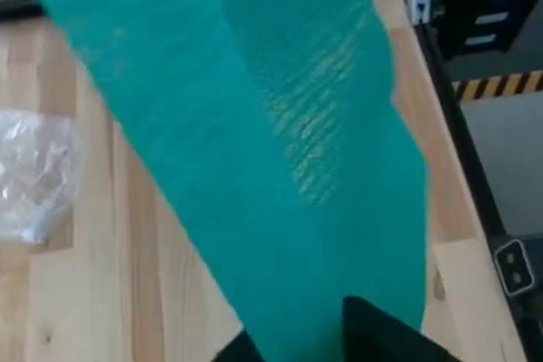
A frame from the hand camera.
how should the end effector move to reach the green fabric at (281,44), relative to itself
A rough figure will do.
It's 0.01 m to the left, 0.06 m up and 0.02 m forward.
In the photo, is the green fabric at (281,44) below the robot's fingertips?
No.
